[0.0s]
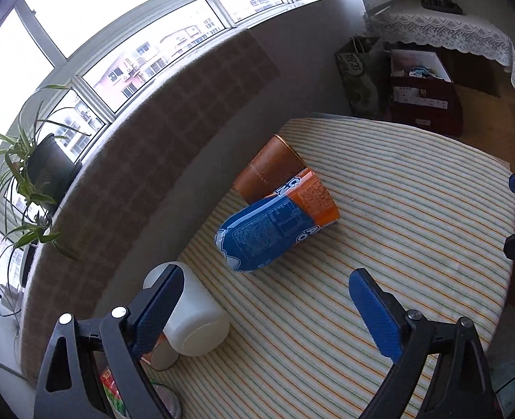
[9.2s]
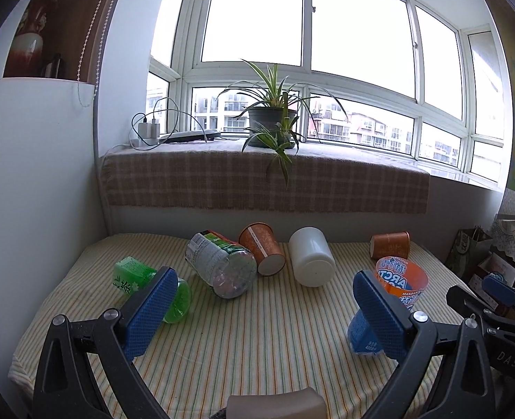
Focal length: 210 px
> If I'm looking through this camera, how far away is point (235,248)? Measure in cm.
28.7cm
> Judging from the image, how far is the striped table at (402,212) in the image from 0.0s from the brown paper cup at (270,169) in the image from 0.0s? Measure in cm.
15.8cm
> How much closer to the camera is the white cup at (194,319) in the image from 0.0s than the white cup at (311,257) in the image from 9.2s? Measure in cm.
14.3cm
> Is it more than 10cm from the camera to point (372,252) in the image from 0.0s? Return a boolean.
true
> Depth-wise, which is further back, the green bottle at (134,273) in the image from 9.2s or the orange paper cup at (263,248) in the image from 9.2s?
the orange paper cup
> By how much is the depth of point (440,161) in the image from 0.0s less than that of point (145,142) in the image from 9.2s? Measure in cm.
39.7cm
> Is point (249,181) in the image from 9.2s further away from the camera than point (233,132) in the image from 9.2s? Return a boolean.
false
